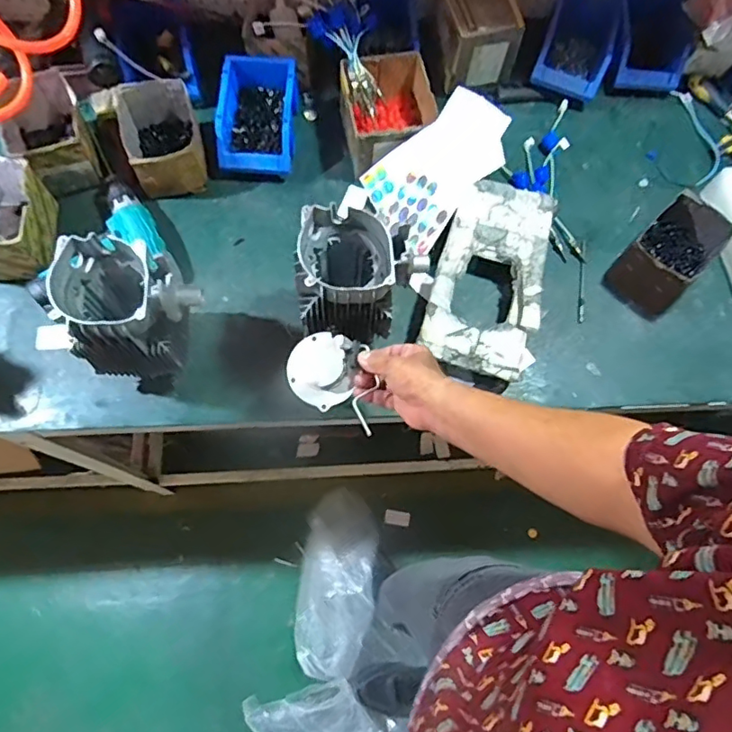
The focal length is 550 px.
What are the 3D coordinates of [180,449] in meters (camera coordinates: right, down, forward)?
(-0.479, 0.219, 1.403)

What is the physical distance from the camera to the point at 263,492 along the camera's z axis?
4.532ft

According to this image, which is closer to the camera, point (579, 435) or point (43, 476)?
point (579, 435)

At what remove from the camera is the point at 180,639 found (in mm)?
1352

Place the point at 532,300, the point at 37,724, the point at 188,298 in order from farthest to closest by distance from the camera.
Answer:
the point at 37,724 > the point at 532,300 > the point at 188,298

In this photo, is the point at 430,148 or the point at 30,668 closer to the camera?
the point at 430,148

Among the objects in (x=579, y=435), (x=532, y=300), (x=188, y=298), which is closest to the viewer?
(x=579, y=435)

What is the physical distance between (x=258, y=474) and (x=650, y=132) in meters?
1.119

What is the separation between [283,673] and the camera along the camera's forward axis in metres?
1.351

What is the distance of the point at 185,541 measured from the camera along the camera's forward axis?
1.383 metres

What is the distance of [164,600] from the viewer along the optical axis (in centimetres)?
136.6

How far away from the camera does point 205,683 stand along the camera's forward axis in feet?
4.365

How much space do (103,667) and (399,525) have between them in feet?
2.634

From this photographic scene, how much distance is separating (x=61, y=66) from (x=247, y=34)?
0.286 meters

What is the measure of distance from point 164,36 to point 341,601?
3.854ft

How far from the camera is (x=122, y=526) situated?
1.380 meters

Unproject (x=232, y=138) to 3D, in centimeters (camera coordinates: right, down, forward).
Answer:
(-22.2, -37.7, 93.0)

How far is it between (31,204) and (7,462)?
0.799 m

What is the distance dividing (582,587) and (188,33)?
1028 millimetres

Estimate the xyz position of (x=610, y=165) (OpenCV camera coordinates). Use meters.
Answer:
(0.424, -0.347, 0.966)

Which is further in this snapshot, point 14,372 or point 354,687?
point 354,687

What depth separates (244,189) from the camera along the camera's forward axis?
92.1cm

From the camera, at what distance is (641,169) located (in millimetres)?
967
